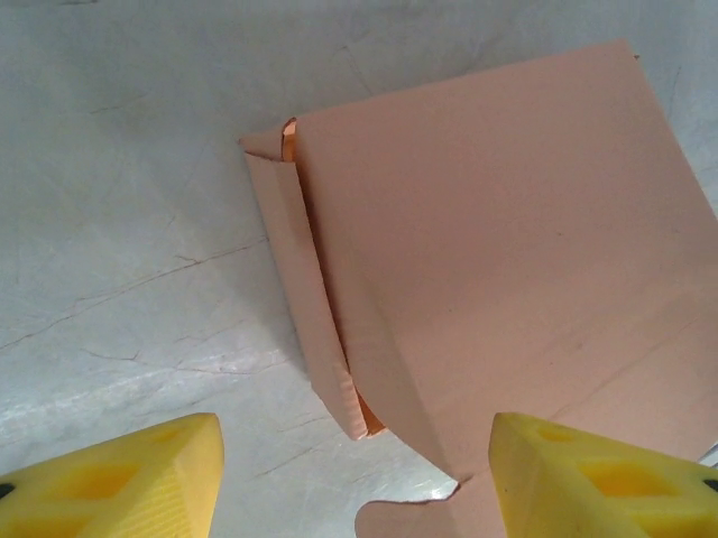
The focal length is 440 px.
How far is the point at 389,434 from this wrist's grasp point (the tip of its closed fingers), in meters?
0.137

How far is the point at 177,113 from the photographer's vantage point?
0.136 metres

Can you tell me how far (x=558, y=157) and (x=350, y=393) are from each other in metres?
0.101

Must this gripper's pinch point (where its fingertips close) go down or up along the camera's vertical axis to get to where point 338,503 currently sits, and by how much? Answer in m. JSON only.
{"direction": "down", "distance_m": 0.080}

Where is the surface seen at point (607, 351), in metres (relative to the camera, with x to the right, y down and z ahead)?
(0.078, 0.025, 0.133)

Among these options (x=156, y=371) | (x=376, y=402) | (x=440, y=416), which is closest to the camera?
(x=440, y=416)

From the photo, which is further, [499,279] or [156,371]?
[156,371]

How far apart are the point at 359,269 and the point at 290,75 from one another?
0.261 ft

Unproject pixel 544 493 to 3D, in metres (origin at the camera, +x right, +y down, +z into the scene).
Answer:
(0.030, 0.035, 0.069)

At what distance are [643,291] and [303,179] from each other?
4.51 inches

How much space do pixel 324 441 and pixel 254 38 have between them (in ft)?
0.542

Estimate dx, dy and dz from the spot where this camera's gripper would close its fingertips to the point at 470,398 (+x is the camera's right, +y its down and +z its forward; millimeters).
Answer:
(30, -2, 22)

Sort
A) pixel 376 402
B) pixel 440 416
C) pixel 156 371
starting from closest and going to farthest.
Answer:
pixel 440 416
pixel 376 402
pixel 156 371

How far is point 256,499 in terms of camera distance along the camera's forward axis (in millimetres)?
191

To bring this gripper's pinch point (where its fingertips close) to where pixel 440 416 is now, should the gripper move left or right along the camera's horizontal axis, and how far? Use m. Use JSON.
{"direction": "right", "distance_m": 0.021}

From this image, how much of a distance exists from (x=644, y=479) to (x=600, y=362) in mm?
71

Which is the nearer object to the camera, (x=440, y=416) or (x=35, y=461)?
(x=440, y=416)

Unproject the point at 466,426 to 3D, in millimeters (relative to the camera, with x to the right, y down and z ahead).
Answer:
(29, 40, 113)

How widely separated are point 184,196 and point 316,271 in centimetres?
5.3

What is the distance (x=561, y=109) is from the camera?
14.5 cm

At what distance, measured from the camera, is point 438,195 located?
4.82 inches

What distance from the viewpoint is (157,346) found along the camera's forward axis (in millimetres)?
153

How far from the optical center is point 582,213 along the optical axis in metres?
0.139

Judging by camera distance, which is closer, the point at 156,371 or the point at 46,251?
the point at 46,251

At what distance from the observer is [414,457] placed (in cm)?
23.4

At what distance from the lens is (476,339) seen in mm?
118

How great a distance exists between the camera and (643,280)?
14.3 cm
